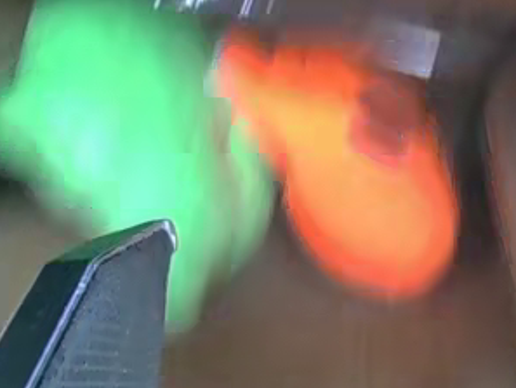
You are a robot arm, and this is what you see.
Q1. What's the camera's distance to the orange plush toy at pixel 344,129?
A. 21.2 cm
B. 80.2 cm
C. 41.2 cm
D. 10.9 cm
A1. A

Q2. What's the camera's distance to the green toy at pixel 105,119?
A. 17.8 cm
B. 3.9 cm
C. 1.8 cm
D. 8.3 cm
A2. A

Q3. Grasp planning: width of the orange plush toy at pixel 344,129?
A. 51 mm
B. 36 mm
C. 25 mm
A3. A

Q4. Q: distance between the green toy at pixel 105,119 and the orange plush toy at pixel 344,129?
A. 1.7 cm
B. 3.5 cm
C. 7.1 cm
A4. C

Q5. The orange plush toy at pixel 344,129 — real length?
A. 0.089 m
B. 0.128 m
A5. A

